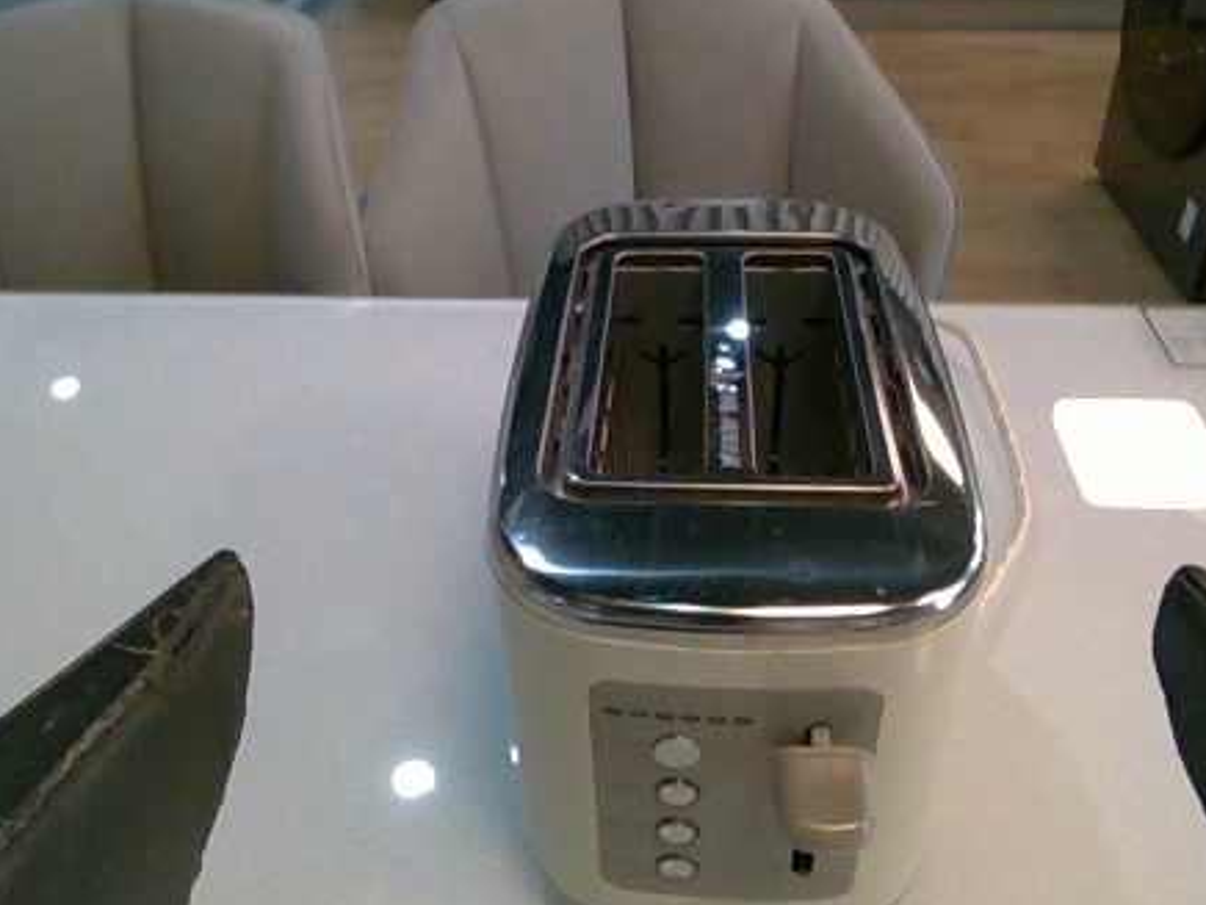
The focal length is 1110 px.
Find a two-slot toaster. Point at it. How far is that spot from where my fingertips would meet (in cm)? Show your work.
Where the fingertips would meet: pixel (698, 600), depth ~ 10.0 cm
Two-slot toaster: pixel (737, 632), depth ~ 29.8 cm
Forward = object depth - fingertip depth = 29.8 - 10.0 = 19.8 cm
Right of the fingertips ~ 2.6 cm
Down from the fingertips ~ 5.3 cm
Distance = sqrt(forward**2 + right**2 + down**2) = sqrt(19.8**2 + 2.6**2 + 5.3**2) = 20.7 cm
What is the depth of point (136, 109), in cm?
93.2
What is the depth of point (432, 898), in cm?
42.2
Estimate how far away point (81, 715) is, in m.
0.076
